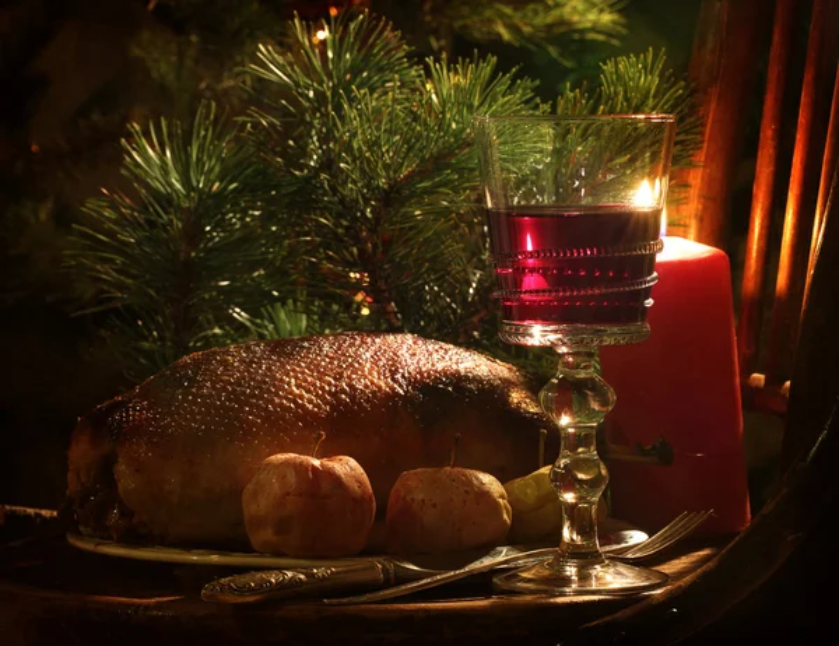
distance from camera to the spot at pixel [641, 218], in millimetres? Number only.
724

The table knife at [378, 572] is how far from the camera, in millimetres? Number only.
706

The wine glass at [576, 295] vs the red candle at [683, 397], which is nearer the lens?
wine glass

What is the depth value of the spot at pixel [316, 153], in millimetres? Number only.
965

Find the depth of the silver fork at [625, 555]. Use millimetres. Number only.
758

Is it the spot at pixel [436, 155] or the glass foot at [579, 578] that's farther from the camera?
spot at pixel [436, 155]

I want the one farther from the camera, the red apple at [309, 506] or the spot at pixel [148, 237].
spot at pixel [148, 237]

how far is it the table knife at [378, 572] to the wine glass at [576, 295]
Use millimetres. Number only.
124

